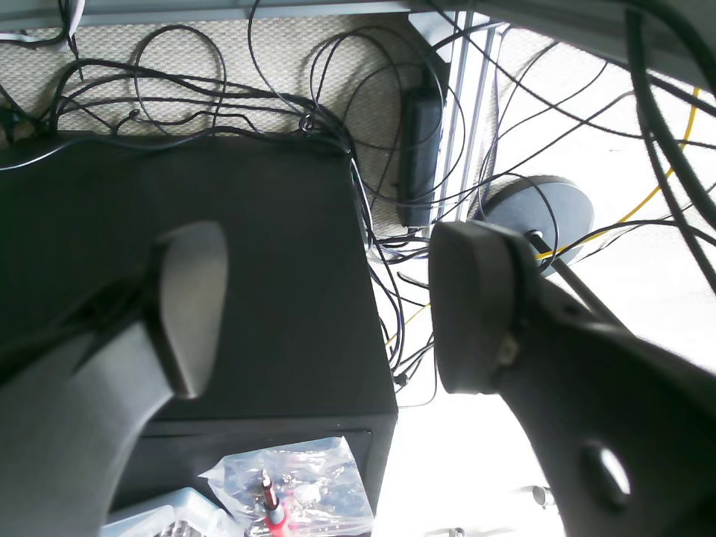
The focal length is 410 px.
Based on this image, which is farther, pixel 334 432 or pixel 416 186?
pixel 416 186

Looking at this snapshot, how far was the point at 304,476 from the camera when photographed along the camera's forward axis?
295 mm

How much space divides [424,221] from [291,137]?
26.0 centimetres

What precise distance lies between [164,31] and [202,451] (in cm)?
54.7

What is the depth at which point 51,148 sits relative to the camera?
549 mm

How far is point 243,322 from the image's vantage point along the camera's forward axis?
0.326 m

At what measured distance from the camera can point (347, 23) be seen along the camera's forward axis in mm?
556

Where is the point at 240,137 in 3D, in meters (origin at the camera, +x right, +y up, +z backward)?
(-0.185, 0.205, -0.628)

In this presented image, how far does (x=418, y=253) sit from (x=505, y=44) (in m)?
0.347

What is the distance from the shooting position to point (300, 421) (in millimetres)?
269

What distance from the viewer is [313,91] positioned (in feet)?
1.994

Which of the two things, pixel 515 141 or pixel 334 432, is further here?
pixel 515 141

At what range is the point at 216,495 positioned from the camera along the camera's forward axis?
301mm

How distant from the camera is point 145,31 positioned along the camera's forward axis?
1.765ft

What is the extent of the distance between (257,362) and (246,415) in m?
0.042

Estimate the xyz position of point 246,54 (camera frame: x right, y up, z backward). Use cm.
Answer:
(-15.8, 30.3, -56.7)

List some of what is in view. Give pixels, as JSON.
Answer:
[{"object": "black box", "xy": [112, 276]}]
